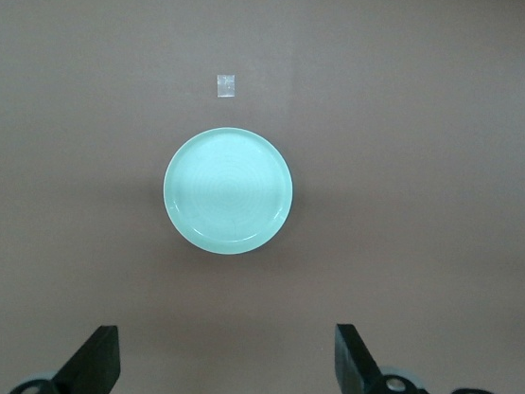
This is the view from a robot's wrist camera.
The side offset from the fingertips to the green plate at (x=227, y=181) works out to 24 mm to the left.
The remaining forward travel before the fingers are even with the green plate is 377 mm.
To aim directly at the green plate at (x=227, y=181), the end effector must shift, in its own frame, up.
